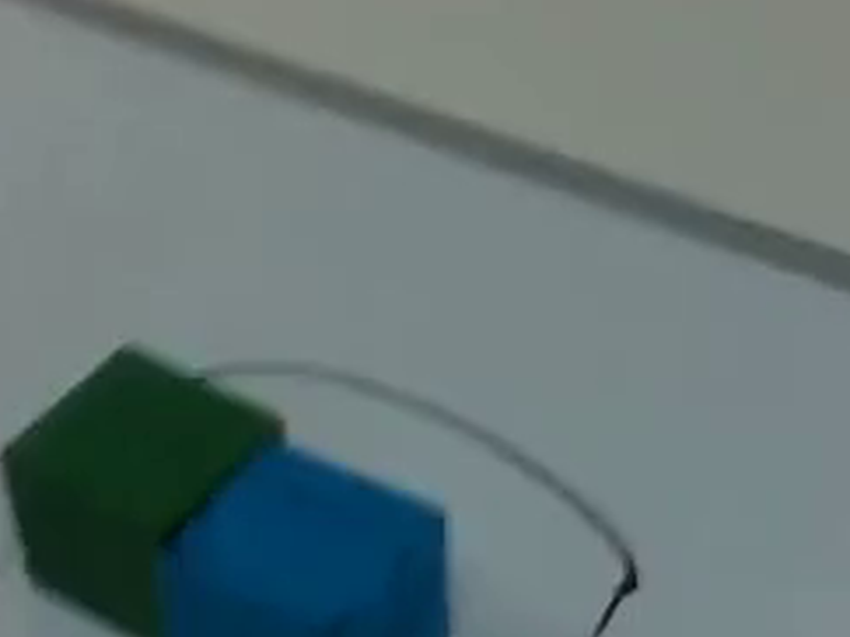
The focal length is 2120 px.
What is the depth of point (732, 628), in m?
0.533
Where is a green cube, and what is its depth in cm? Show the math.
Position in the image: (113, 474)
Edges: (57, 590), (184, 372)
Size in the image = sqrt((184 - 57)^2 + (590 - 372)^2) = 252 px
Physical size: about 6.3 cm
Distance = focal length * physical size / size in the image = 2120 * 6.3 / 252 = 53.0 cm
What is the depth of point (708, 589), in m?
0.542
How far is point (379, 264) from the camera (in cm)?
63.9
